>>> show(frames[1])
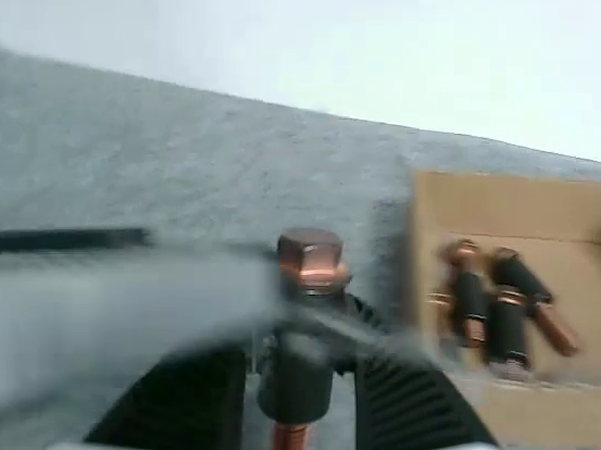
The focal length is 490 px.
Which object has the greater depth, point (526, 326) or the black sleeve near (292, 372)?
Point (526, 326).
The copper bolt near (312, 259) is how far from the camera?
Approx. 11.2 centimeters.
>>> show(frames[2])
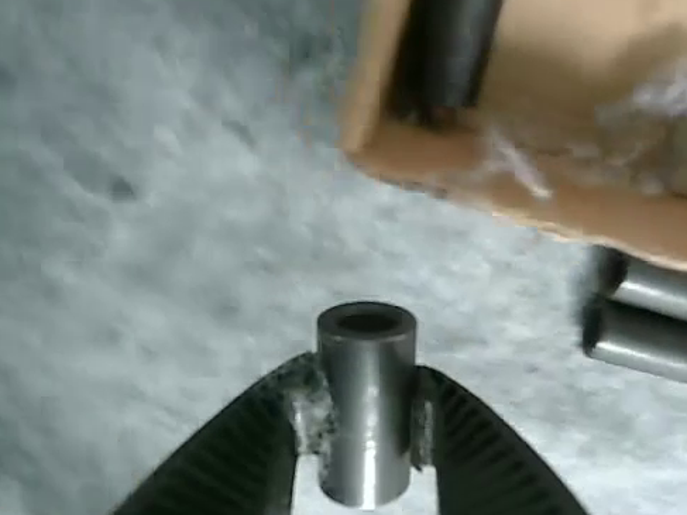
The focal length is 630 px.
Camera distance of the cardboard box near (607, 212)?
Approx. 13.7 centimeters.
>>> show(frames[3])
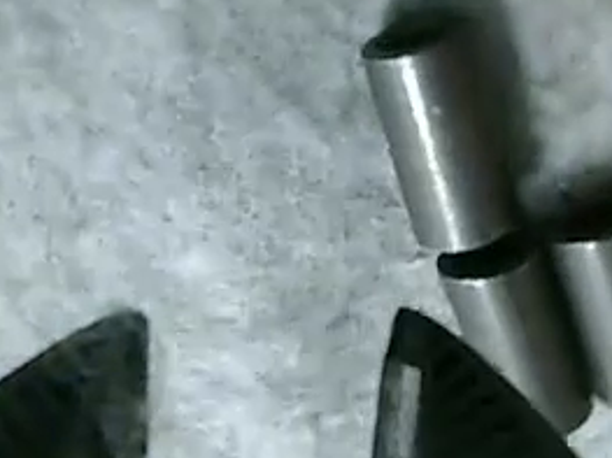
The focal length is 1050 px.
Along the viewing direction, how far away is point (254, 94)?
Approx. 18.3 centimeters.
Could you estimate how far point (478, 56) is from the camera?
Approx. 17.5 centimeters.
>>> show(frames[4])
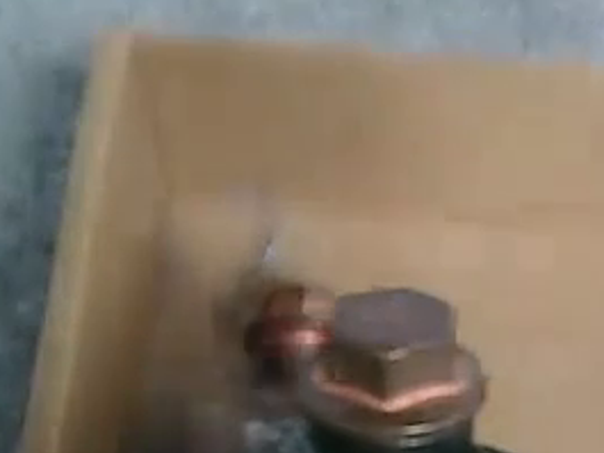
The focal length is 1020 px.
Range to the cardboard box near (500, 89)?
Approx. 20.4 centimeters.
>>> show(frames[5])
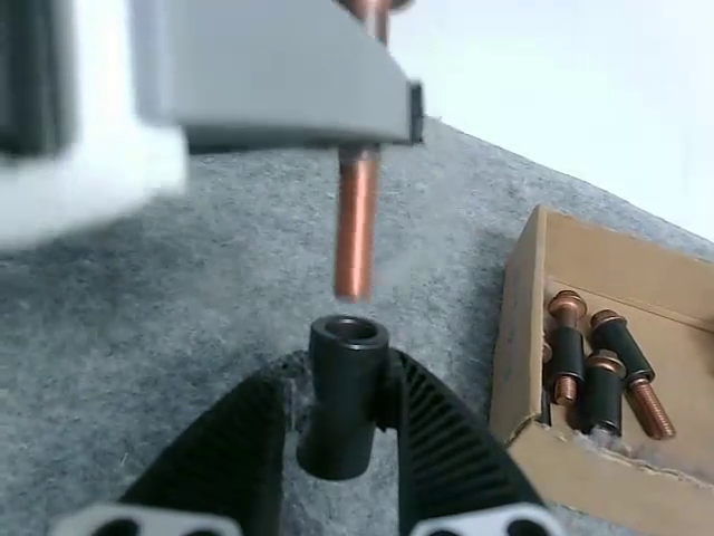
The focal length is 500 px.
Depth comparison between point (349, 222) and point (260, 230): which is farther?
Point (260, 230).
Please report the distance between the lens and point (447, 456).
Approx. 9.1 centimeters.
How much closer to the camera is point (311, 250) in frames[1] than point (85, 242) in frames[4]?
5.0 centimeters.
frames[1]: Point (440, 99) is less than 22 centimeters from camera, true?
No.
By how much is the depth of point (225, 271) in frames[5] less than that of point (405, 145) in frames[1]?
18.8 centimeters.
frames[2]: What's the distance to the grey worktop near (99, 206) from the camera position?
Approx. 18.6 centimeters.
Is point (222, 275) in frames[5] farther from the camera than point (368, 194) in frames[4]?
Yes.
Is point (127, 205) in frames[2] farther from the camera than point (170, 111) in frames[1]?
No.
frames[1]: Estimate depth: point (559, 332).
Approx. 26.4 centimeters.
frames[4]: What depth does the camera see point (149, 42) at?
Approx. 19.1 centimeters.
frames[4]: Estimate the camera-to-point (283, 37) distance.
Approx. 27.3 centimeters.
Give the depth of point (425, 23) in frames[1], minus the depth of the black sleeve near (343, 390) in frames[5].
33.5 centimeters.
